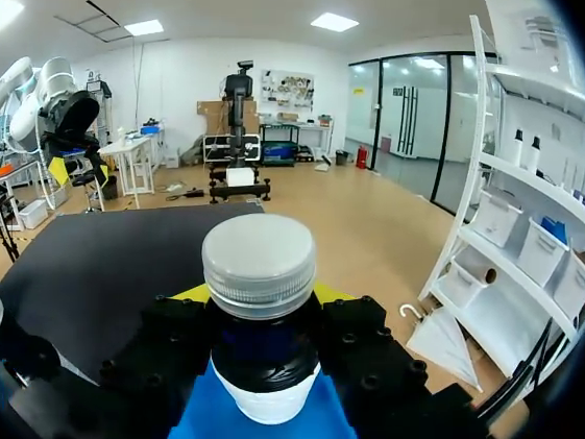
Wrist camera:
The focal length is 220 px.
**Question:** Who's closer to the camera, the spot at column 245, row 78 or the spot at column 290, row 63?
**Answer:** The spot at column 245, row 78

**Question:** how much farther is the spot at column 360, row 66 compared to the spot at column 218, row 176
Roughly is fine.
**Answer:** 1.1 m

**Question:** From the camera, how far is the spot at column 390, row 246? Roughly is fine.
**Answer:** 1.9 m

